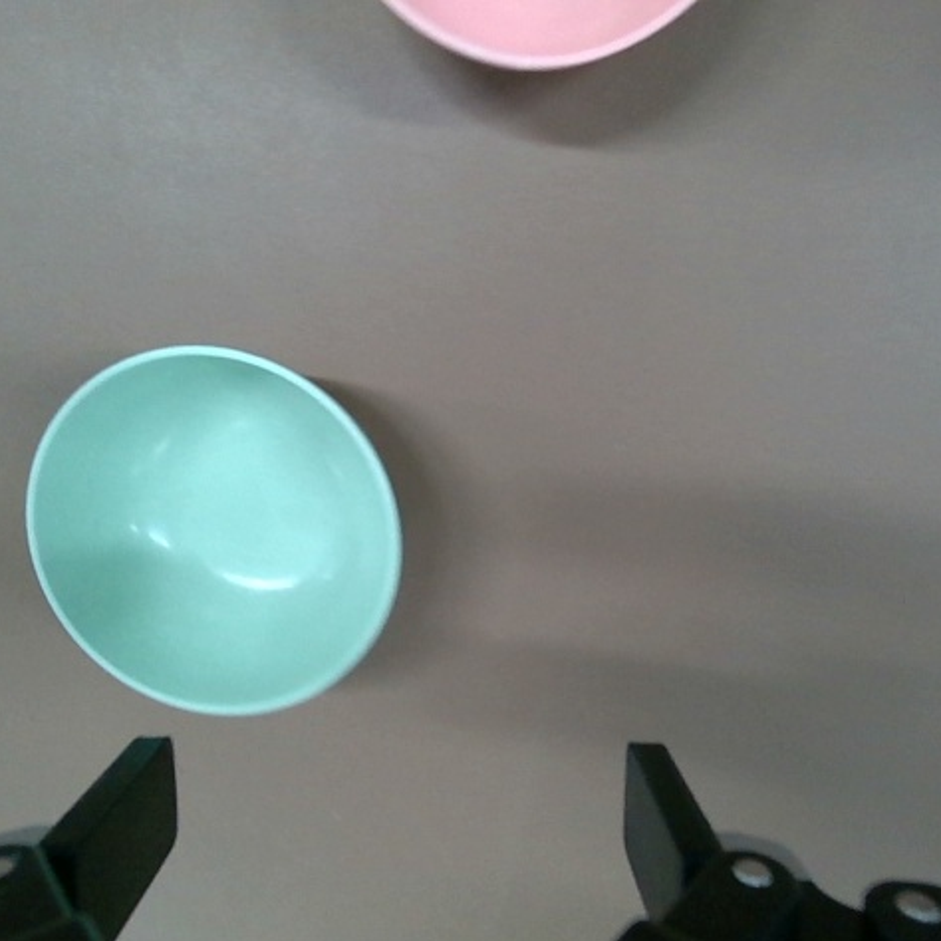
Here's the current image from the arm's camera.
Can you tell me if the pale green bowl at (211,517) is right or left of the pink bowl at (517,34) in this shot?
Left
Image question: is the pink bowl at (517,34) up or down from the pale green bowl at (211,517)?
Up
